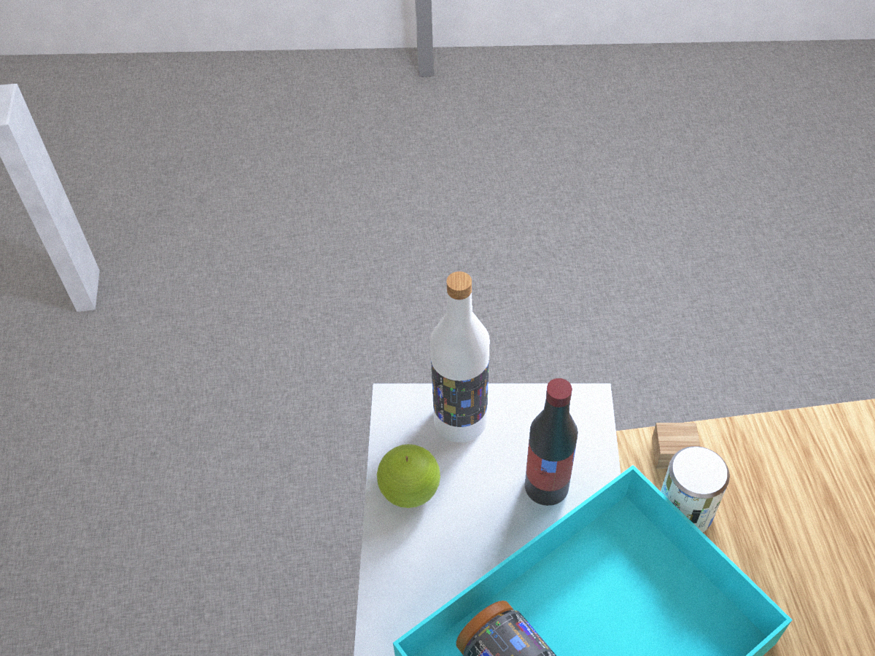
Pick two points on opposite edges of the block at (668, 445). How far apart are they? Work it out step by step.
Physical size ~ 6.1 cm
Opposite edges: (652, 445), (699, 445)
Size in the image = 699 - 652 = 47 px
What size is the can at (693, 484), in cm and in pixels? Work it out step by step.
Physical size ~ 8.6 cm
Opposite edges: (682, 512), (709, 449)
Size in the image = sqrt((709 - 682)**2 + (512 - 449)**2) = 69 px
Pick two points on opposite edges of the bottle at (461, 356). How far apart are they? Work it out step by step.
Physical size ~ 7.3 cm
Opposite edges: (431, 356), (488, 356)
Size in the image = 488 - 431 = 57 px
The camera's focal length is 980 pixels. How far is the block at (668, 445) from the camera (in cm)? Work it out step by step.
Distance = focal length * physical size / size in the image = 980 * 6.1 / 47 = 127.2 cm
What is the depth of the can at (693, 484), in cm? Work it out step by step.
Distance = focal length * physical size / size in the image = 980 * 8.6 / 69 = 122.1 cm
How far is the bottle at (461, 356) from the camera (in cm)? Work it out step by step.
Distance = focal length * physical size / size in the image = 980 * 7.3 / 57 = 125.5 cm
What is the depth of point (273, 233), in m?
2.84
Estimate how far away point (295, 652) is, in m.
2.07
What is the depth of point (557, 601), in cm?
122.0
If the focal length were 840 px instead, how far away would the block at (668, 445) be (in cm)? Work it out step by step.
Distance = focal length * physical size / size in the image = 840 * 6.1 / 47 = 109.0 cm
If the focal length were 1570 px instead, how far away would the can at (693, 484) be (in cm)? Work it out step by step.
Distance = focal length * physical size / size in the image = 1570 * 8.6 / 69 = 195.7 cm
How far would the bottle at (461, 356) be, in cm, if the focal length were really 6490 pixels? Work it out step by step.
Distance = focal length * physical size / size in the image = 6490 * 7.3 / 57 = 831.2 cm
